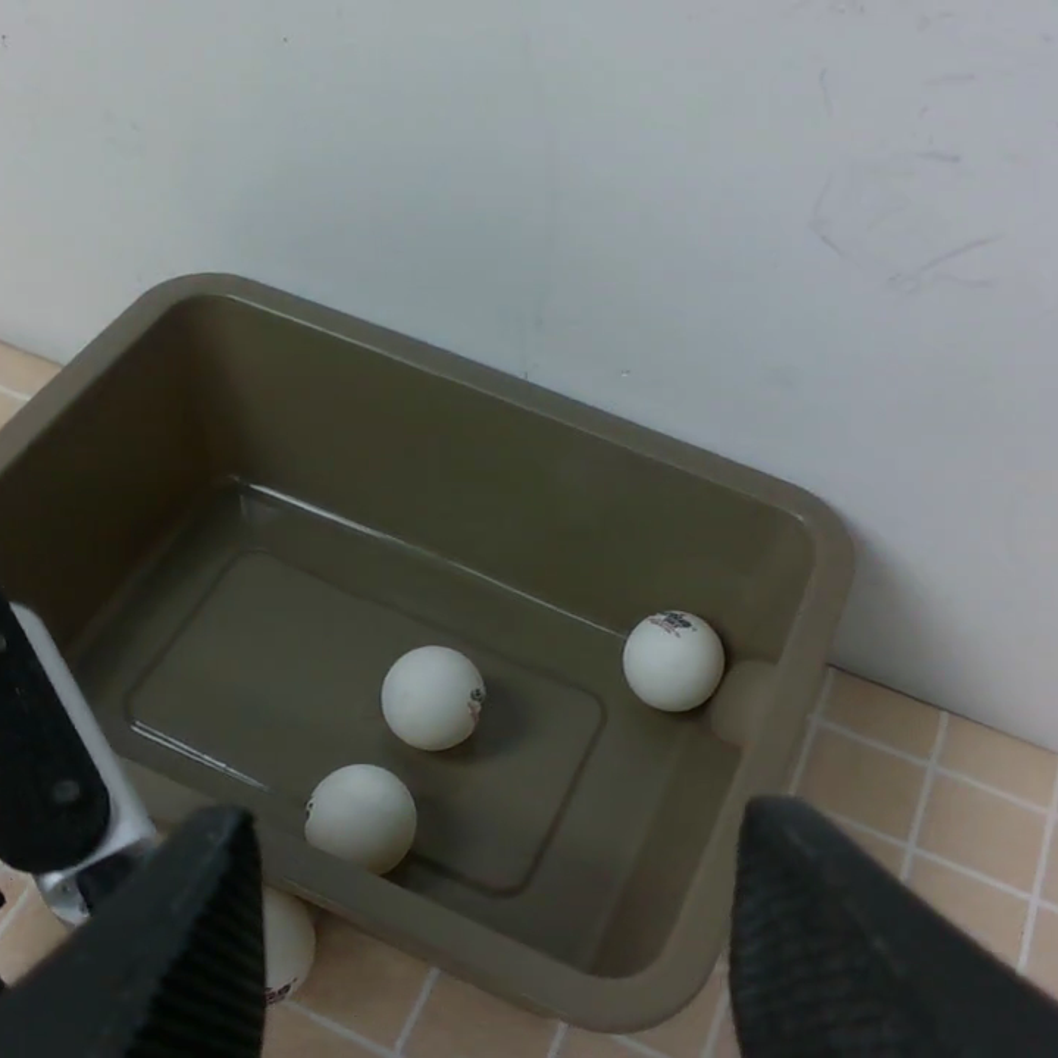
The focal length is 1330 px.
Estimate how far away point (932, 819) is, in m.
0.527
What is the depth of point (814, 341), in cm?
46.5
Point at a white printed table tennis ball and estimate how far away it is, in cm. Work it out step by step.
Location: (431, 685)
Edge pixels: (415, 747), (448, 648)
Size in the image = sqrt((448 - 415)**2 + (747 - 648)**2) = 104 px
Actual size ~ 4.0 cm
Depth = focal length * actual size / size in the image = 1330 * 4.0 / 104 = 51.2 cm
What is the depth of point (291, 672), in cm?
54.2
